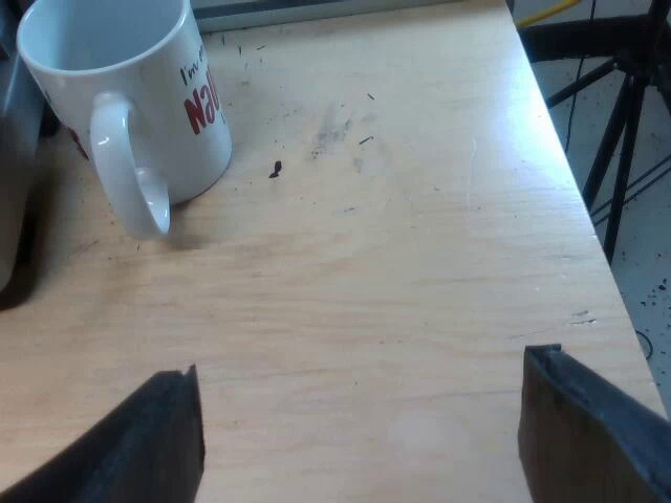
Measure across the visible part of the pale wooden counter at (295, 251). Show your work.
True size ≈ 29.5 cm
Edge pixels: (36, 251), (601, 251)
Size in pixels = 601 − 36 = 565 px
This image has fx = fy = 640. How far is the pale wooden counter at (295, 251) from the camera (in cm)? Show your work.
Depth = focal length × true size ÷ size in pixels = 640 × 29.5 ÷ 565 = 33.4 cm
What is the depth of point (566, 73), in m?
1.522
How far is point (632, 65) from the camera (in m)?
0.876
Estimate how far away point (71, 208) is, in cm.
36.2
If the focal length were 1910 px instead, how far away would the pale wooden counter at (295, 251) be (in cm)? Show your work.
Depth = focal length × true size ÷ size in pixels = 1910 × 29.5 ÷ 565 = 99.7 cm
